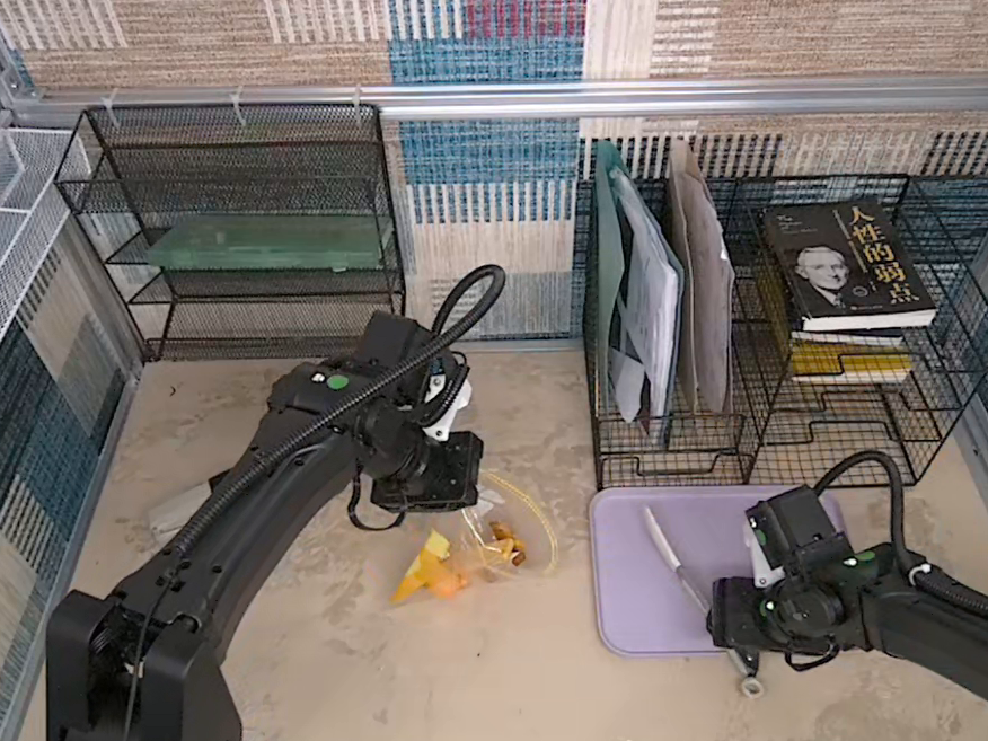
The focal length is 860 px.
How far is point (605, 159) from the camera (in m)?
1.025
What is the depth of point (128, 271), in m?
1.157
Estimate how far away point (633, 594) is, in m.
0.962
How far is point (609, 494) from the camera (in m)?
1.064
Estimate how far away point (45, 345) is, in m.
1.044
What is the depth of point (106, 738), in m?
0.483
